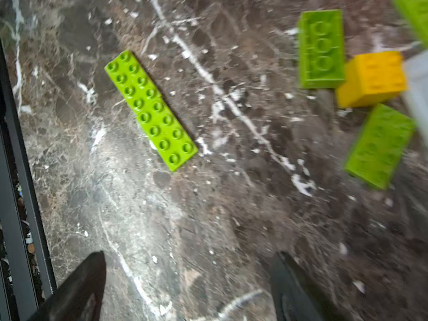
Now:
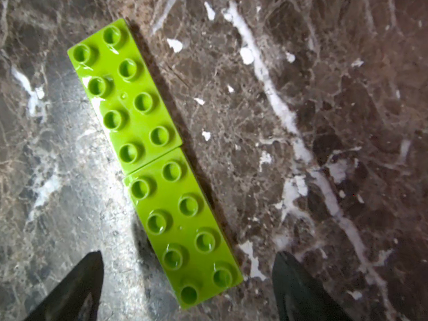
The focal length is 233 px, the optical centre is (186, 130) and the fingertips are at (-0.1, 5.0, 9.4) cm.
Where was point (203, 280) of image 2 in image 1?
[179, 151]
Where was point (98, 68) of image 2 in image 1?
[119, 71]
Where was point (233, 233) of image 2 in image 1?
[192, 134]
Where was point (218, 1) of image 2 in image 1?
[169, 35]
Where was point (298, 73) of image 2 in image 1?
[209, 57]
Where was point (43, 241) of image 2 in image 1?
[99, 161]
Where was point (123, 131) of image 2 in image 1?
[133, 95]
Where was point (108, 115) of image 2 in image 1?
[125, 89]
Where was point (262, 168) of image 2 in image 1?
[201, 102]
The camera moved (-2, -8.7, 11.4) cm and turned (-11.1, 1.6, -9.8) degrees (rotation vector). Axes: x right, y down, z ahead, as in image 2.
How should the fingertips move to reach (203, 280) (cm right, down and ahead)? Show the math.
Same point in image 1: (179, 151)
Lens distortion: small
Corrected for the turn = (179, 151) rotated by (11.1, -1.6, 9.8) degrees = (173, 104)
Parallax in y = 104 - 280 = -176 px
Pixels from centre = 104 - 130 = -26 px
Depth = (focal length * move down - pixels from centre * move ahead) / parallax = (233 * (-8.7) - (-26) * 11.4) / (-176) = (-2027.1 - (-296.4)) / (-176) = -1730.7 / (-176) = 9.8 cm
Right of the camera ~ 0.7 cm
Down from the camera ~ 5.9 cm
Offset = (right, down, depth) - fingertips = (0.7, 5.9, 9.8) - (-0.1, 5.0, 9.4) = (0.8, 0.9, 0.4) cm
If I closed now, would that point be between the fingertips? yes
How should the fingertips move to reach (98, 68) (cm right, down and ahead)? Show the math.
Same point in image 1: (119, 71)
Lens distortion: small
Corrected for the turn = (119, 71) rotated by (11.1, -1.6, 9.8) degrees = (122, 7)
Parallax in y = 7 - 68 = -61 px
Pixels from centre = 7 - 130 = -123 px
Depth = (focal length * move down - pixels from centre * move ahead) / parallax = (233 * (-8.7) - (-123) * 11.4) / (-61) = (-2027.1 - (-1402.2)) / (-61) = -624.9 / (-61) = 10.2 cm
Right of the camera = (x - centre x) * depth / focal length = (98 - 186) * 10.2 / 233 = -3.9 cm
Down from the camera = (y - centre y) * depth / focal length = (68 - 130) * 10.2 / 233 = -2.7 cm
Offset = (right, down, depth) - fingertips = (-3.9, -2.7, 10.2) - (-0.1, 5.0, 9.4) = (-3.8, -7.7, 0.8) cm
If I closed now, would that point be between the fingertips? no
